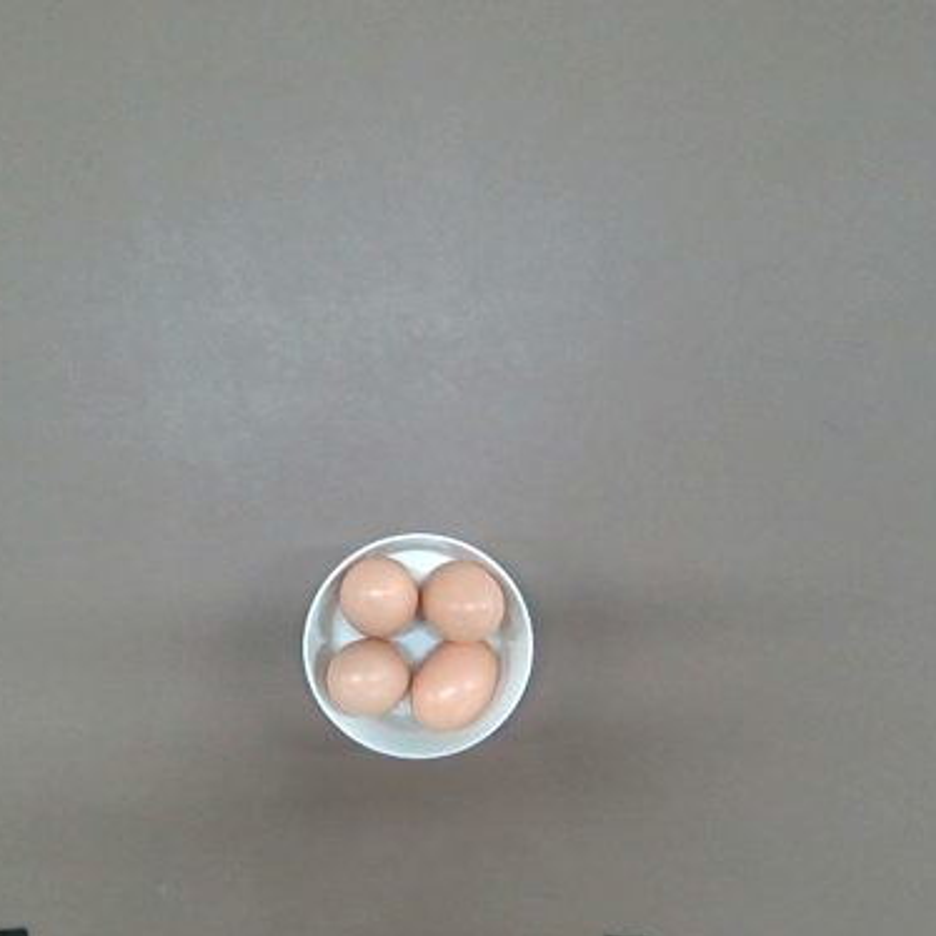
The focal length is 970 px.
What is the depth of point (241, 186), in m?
0.508
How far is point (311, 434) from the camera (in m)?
0.529
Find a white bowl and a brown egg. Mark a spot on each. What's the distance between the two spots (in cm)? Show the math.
White bowl: at (396, 737), depth ≈ 51.3 cm
Brown egg: at (451, 689), depth ≈ 49.5 cm
Offset across the image ≈ 3.9 cm
Depth offset = 51.3 - 49.5 = 1.8 cm
Total distance = sqrt(offset across the image^2 + depth offset^2) = sqrt(3.9^2 + 1.8^2) = 4.3 cm
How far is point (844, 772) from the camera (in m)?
0.561
